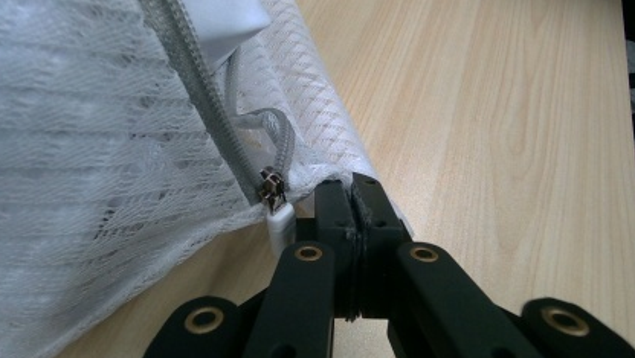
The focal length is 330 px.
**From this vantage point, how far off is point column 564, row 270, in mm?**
138 millimeters.

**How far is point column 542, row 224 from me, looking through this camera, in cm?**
14.5 centimeters.

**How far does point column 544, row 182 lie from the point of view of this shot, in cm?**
15.6 centimeters.

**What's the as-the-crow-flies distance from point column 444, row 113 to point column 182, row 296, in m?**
0.137 meters.

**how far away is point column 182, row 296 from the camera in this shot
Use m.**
0.103 meters.

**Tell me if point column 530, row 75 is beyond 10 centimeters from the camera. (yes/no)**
Yes.

